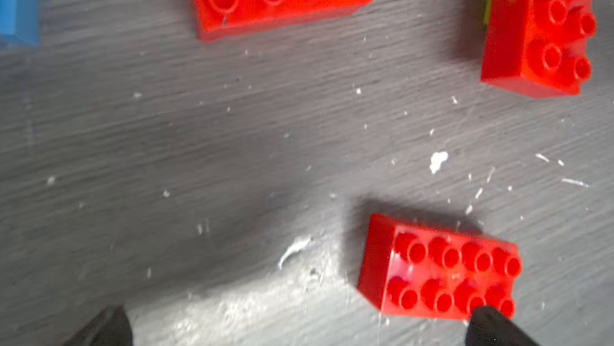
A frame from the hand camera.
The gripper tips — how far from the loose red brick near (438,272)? 7.6 cm.
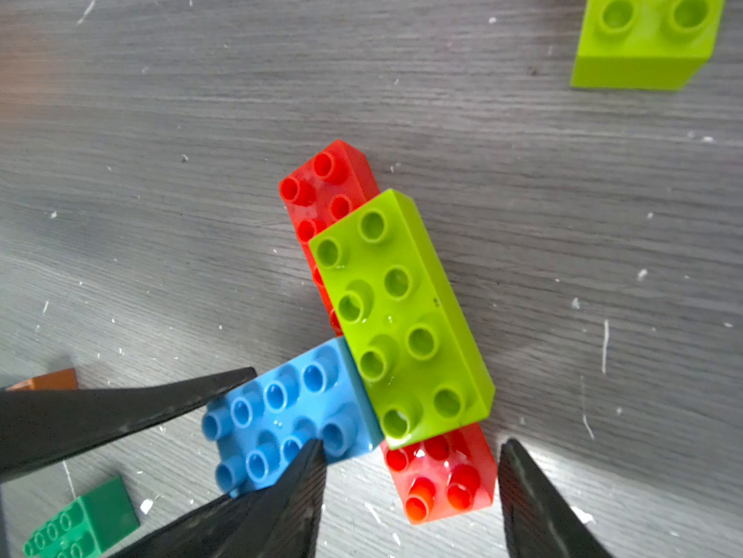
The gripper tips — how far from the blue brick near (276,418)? 4.8 cm.
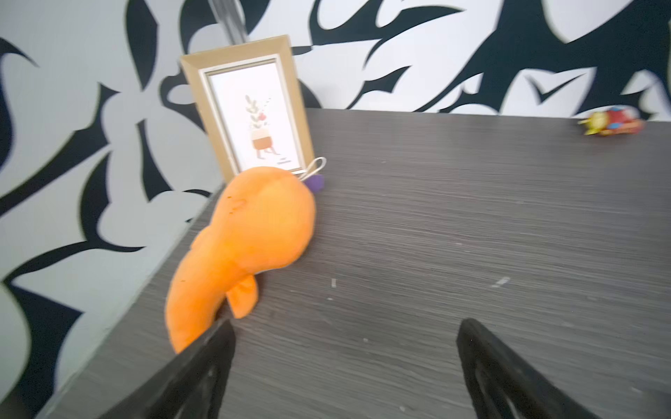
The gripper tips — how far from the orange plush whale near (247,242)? 17.9 cm.
